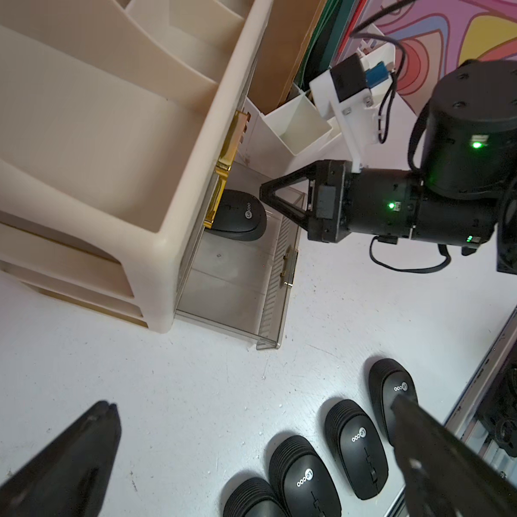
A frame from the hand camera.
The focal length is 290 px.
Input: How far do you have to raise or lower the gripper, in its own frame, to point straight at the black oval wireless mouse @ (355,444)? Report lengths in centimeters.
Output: down by 24.7 centimeters
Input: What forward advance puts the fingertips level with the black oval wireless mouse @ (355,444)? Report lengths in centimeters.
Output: 14.3 centimeters
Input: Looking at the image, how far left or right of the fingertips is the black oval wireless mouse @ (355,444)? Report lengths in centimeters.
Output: right by 12.1 centimeters
